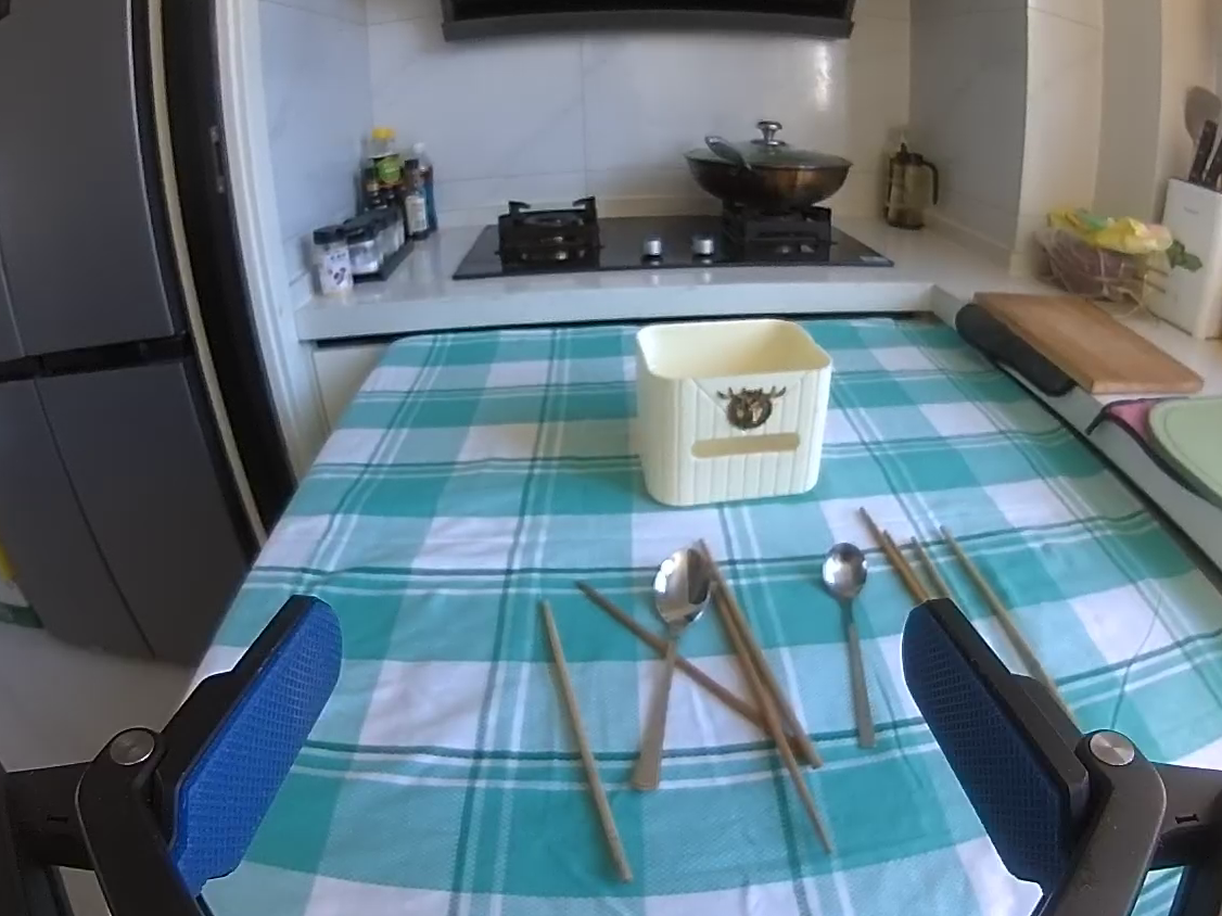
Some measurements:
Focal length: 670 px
Prompt: Determine whether the cream utensil box @ x=729, y=397 is wider than 8cm.
A: No B: Yes
Response: B

Prompt: For my depth test, please say which of the teal checked cloth @ x=428, y=892 and the cream utensil box @ x=729, y=397 is the farther object.
A: the cream utensil box B: the teal checked cloth
Response: A

